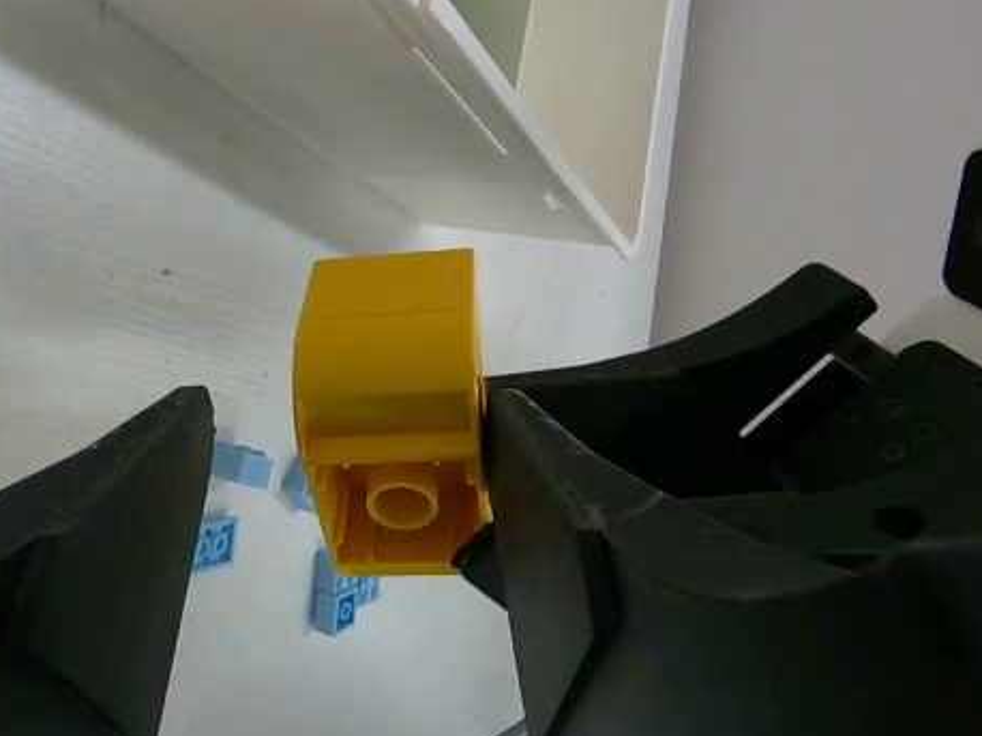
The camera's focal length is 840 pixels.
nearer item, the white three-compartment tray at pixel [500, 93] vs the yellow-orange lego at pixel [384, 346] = yellow-orange lego
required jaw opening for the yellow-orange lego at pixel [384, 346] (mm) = 31
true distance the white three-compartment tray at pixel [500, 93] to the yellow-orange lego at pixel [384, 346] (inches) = 3.8
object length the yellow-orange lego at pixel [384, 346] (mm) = 60
